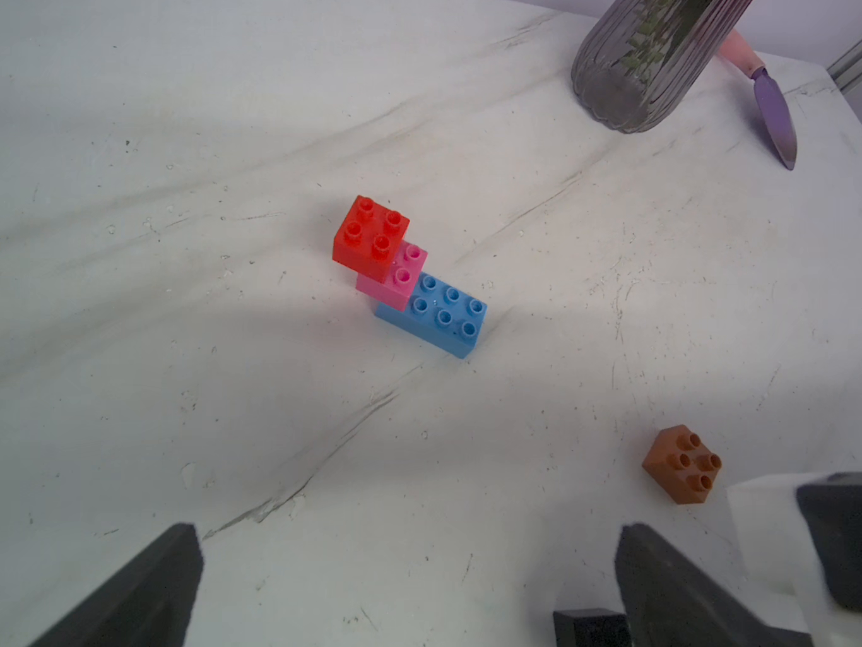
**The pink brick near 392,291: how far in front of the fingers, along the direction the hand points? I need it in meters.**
0.154 meters

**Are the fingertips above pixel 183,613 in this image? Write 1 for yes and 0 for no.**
1

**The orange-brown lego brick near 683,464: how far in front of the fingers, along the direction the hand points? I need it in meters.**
0.129 meters

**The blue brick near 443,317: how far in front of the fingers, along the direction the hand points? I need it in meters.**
0.166 meters

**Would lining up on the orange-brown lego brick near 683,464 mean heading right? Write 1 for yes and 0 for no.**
1

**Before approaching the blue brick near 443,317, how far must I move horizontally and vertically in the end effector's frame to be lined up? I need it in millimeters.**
right 18 millimeters and down 33 millimeters

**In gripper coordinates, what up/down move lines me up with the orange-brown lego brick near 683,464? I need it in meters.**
down 0.109 meters

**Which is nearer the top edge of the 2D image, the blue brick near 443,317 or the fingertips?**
the blue brick near 443,317

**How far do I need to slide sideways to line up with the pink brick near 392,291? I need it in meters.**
left 0.012 meters

